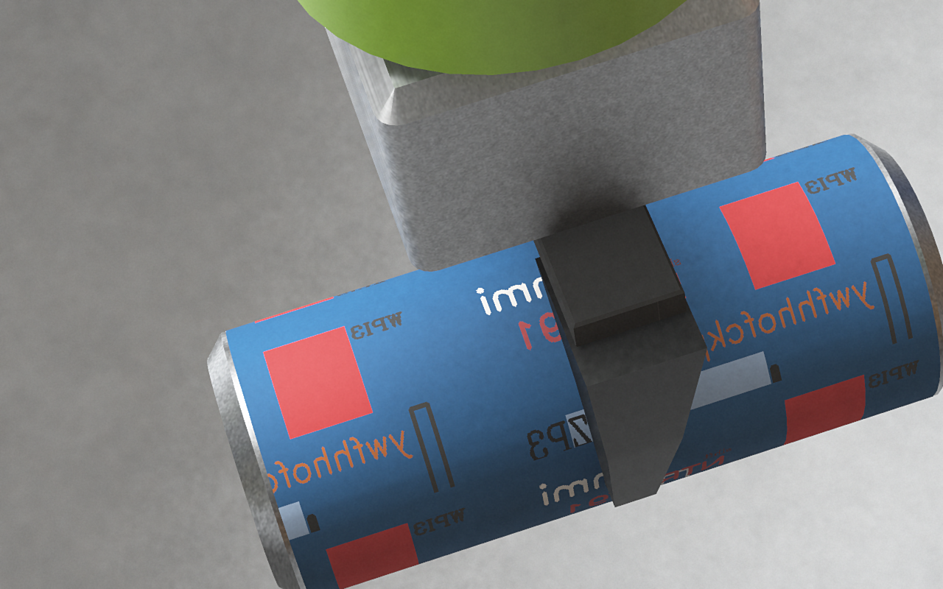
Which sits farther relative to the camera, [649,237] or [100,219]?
[100,219]

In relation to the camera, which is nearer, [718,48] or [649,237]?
[718,48]

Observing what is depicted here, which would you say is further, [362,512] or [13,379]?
[13,379]

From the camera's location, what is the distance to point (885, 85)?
188.2 cm

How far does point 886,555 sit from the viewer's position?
1.644 metres

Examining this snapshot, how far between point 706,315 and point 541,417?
0.035m

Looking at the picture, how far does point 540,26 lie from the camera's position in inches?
13.43

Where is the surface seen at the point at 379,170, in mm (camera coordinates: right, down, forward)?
(-15, -20, 390)

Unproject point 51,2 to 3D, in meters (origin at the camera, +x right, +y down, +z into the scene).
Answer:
(-0.331, -0.230, 1.948)

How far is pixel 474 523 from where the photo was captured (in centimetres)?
45.3

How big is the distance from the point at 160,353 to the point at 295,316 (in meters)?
1.306

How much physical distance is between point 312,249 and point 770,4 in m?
0.420

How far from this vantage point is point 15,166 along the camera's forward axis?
1.851 metres

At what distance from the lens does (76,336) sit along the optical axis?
1760mm

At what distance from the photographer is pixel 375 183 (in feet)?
6.022

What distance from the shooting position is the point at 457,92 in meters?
0.355

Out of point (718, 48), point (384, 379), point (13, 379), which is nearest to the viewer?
point (718, 48)

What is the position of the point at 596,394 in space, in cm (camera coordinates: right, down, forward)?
(1.9, 1.6, 38.3)

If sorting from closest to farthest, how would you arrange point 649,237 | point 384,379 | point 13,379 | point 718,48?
point 718,48 → point 649,237 → point 384,379 → point 13,379

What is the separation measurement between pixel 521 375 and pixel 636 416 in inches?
1.97

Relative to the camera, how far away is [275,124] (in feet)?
6.138

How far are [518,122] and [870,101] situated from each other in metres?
1.545

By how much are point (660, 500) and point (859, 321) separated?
1231 mm
